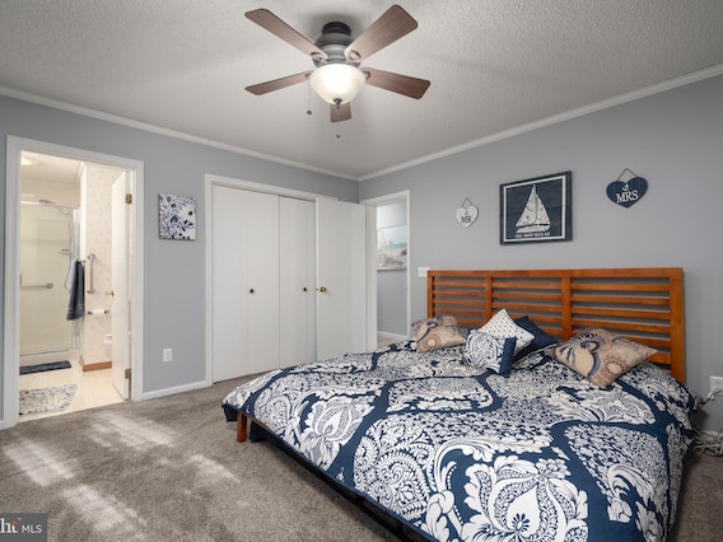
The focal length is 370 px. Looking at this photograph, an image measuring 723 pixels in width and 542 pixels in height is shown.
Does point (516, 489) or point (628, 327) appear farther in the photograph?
point (628, 327)

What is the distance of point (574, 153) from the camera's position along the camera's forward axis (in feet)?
9.99

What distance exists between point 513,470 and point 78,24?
9.71 ft

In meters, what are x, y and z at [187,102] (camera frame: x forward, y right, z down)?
(2.88, -1.36, -1.32)

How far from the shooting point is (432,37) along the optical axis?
6.81 feet

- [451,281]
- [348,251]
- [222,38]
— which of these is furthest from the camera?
[348,251]

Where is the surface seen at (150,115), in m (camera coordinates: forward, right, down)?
(3.12, -1.78, -1.32)

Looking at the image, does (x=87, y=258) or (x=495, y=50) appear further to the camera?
(x=87, y=258)

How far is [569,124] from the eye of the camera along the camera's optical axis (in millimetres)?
3076

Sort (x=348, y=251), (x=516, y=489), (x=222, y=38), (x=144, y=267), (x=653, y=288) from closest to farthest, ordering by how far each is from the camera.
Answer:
(x=516, y=489) < (x=222, y=38) < (x=653, y=288) < (x=144, y=267) < (x=348, y=251)

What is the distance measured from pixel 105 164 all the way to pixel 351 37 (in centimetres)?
248

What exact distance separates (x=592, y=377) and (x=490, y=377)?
586 millimetres

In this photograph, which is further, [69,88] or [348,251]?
[348,251]

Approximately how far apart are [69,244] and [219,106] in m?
3.72

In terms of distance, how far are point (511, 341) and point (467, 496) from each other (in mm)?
1459

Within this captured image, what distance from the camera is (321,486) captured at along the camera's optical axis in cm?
197

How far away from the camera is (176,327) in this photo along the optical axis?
3495 millimetres

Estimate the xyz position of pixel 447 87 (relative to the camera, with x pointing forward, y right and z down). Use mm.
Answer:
(2626, 621, -1324)

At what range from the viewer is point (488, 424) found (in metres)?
1.57

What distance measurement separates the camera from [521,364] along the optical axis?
260cm

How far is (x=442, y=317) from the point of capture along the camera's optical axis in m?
3.40

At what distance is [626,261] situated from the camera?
2769mm

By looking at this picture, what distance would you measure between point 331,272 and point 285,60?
2677 millimetres
